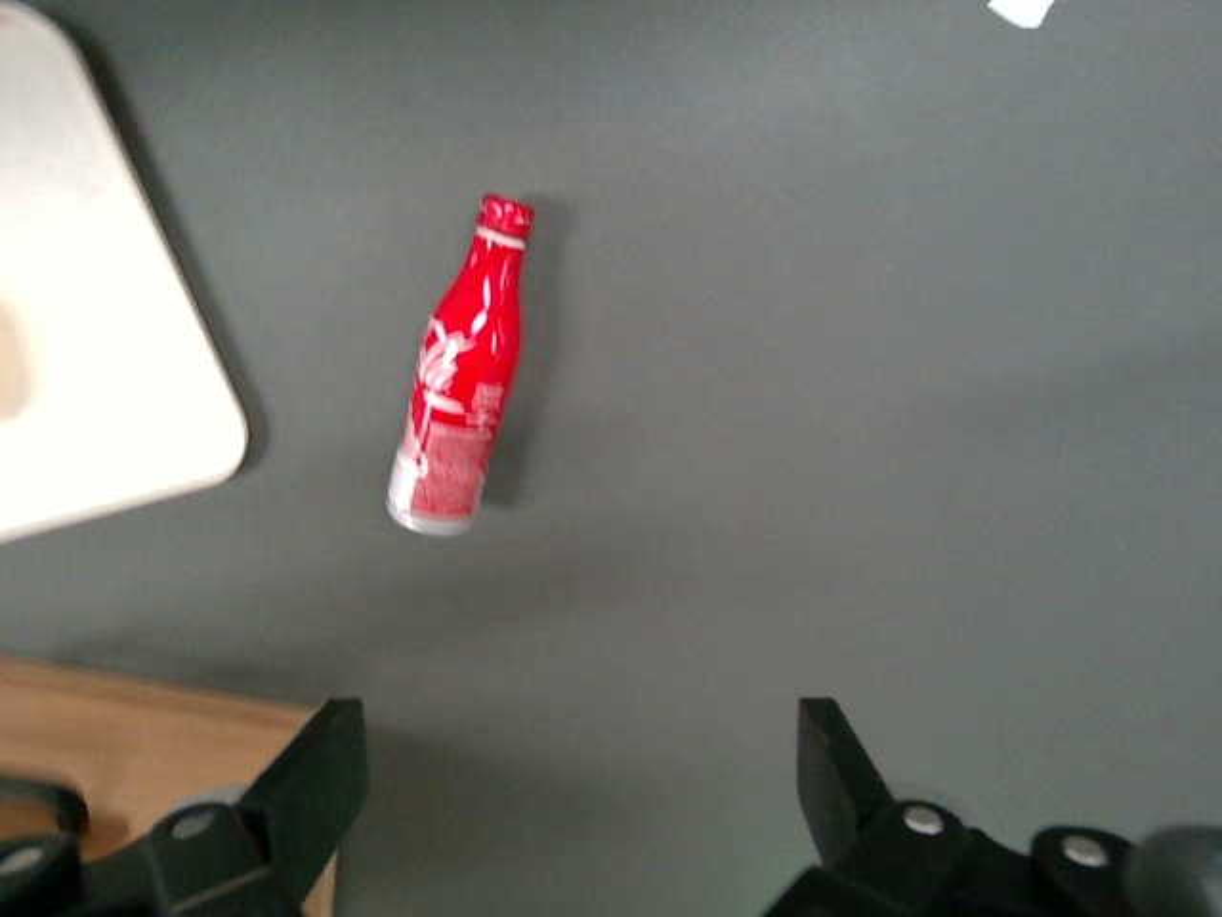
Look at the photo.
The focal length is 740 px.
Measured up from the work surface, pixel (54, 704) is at 0.029 m.
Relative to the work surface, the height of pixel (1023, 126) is 0.000 m.
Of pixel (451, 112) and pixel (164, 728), pixel (451, 112) is lower.
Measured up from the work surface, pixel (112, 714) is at 0.029 m.
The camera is 0.429 m above the work surface.
